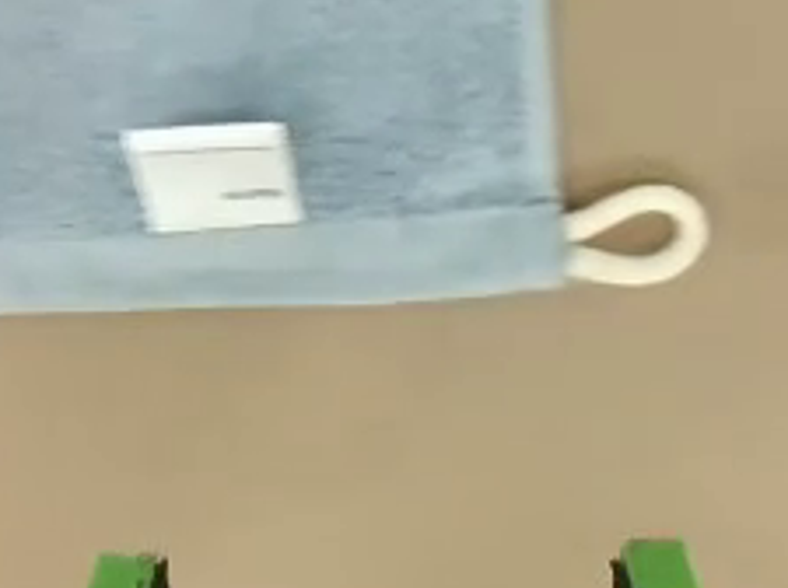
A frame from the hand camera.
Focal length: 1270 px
| object length the small white label | 1.4 inches. |
| the small white label range from camera | 10.6 inches. |
| the small white label aperture needed | 0.9 inches. |
